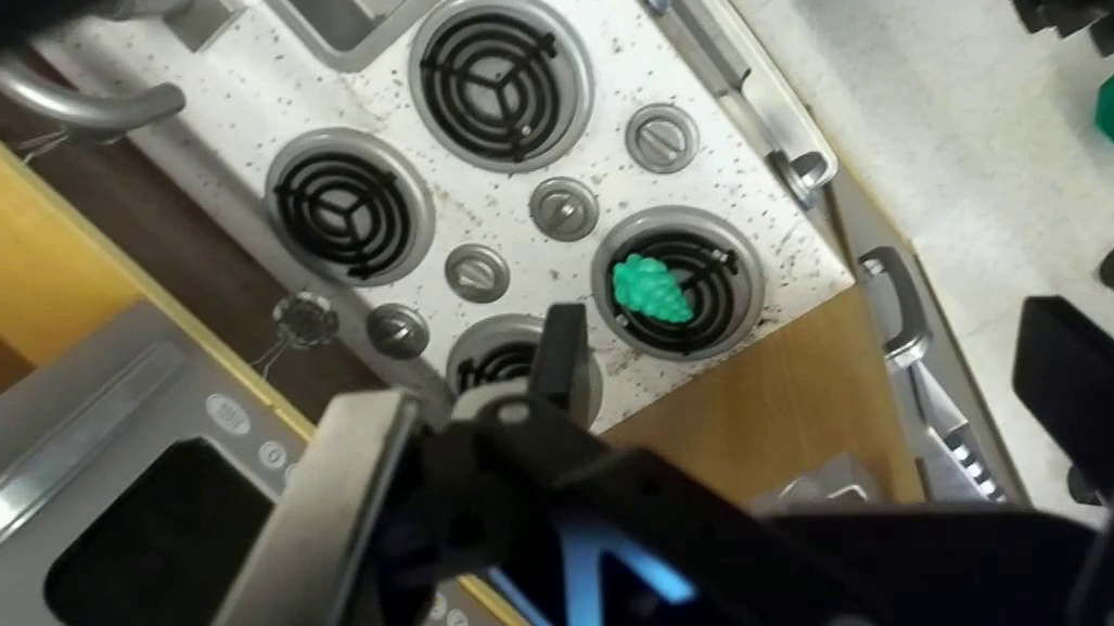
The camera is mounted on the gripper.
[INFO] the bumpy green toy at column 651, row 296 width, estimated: 3.9 centimeters.
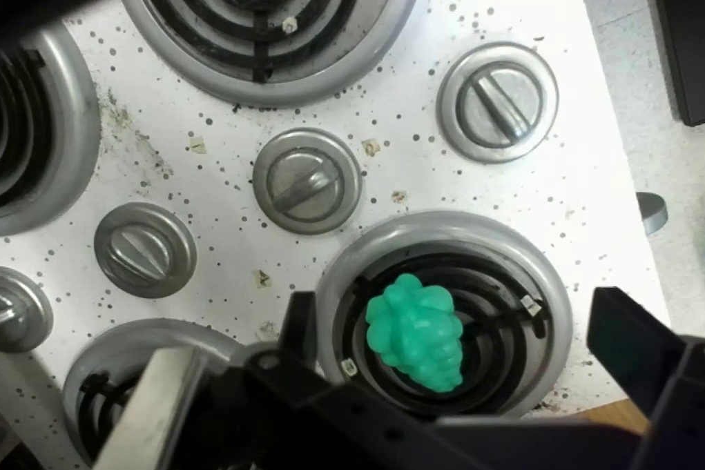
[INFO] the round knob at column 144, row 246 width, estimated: 5.1 centimeters.
